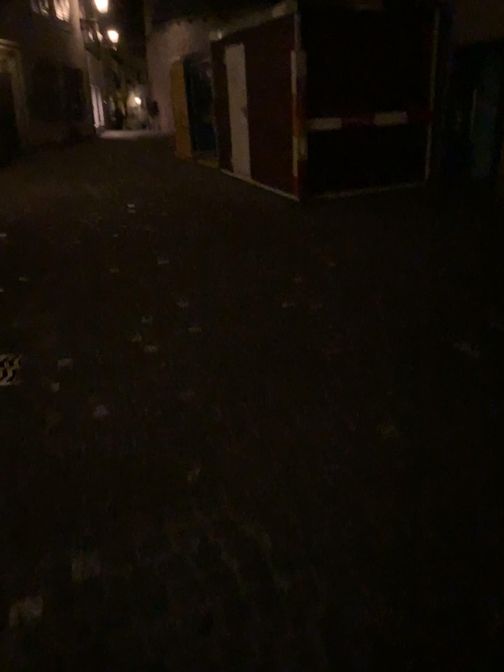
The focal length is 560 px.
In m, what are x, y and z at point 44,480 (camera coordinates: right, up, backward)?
(-0.82, -0.61, -2.24)

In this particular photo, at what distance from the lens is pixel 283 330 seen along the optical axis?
11.5ft

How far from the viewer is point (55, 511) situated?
2.06 m

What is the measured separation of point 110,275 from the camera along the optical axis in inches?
192

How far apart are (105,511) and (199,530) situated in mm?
373

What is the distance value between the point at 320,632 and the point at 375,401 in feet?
4.13

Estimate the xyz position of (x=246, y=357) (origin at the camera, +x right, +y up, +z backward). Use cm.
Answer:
(-2, -16, -318)

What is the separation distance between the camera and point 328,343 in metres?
3.27

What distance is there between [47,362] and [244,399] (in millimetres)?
1308

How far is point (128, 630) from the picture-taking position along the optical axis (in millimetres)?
1578

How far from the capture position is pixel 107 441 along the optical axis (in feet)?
8.15

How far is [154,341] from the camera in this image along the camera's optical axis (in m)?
3.48

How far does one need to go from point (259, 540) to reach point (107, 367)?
1.64 meters

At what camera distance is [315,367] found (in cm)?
300

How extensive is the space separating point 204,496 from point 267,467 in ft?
0.95

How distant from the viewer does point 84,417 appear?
8.83 ft

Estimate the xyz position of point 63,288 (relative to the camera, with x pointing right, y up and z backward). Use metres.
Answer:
(-1.56, 0.33, -4.65)
